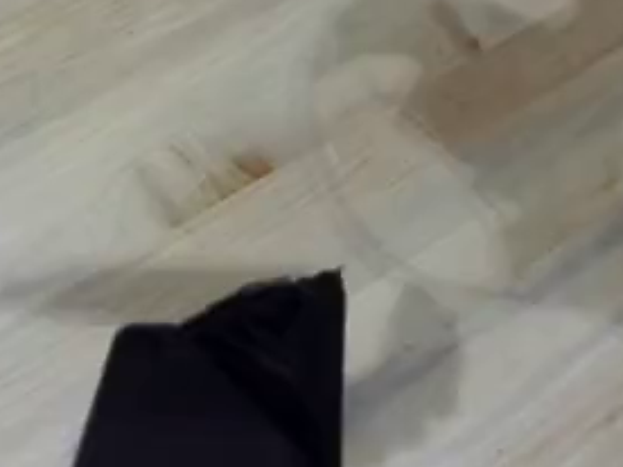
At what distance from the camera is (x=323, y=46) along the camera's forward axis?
1.731 ft

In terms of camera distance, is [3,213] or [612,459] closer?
[3,213]

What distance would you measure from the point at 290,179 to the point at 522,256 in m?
0.16

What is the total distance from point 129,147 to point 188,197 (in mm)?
46

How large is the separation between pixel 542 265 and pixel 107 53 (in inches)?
12.09

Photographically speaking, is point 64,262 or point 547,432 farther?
point 547,432

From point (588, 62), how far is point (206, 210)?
28.1 cm

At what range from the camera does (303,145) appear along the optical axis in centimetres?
51.8

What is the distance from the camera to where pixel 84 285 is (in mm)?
485

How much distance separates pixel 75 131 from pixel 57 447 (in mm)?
183

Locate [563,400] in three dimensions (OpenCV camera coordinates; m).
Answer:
(0.164, 0.108, 0.528)

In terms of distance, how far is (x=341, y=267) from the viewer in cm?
51.2

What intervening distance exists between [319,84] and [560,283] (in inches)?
8.07

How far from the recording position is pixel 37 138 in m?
0.49

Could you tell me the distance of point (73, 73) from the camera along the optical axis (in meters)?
0.50

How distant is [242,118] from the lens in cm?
51.3

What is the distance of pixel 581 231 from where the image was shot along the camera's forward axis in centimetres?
54.4

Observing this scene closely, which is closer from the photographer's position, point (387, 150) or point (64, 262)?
point (64, 262)

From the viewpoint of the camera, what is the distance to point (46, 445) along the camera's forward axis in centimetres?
47.2

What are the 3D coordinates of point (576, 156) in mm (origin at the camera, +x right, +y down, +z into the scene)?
(180, -52, 549)

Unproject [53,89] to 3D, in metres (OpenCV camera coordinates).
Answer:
(-0.153, -0.086, 0.495)
